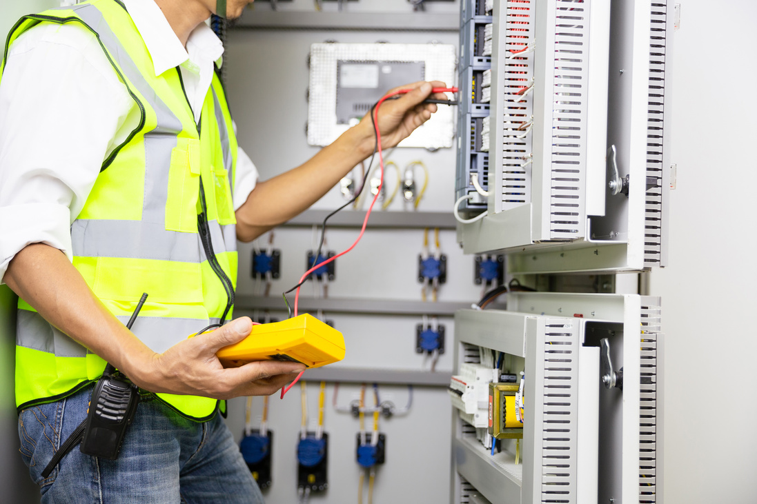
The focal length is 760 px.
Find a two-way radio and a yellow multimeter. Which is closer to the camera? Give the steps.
Two-way radio: pixel (103, 414), depth ≈ 83.8 cm
Yellow multimeter: pixel (287, 343), depth ≈ 75.0 cm
Depths: 75.0 < 83.8
Closer to the camera: yellow multimeter
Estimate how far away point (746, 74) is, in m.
1.125
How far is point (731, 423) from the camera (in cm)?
109.9
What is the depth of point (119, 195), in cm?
87.7
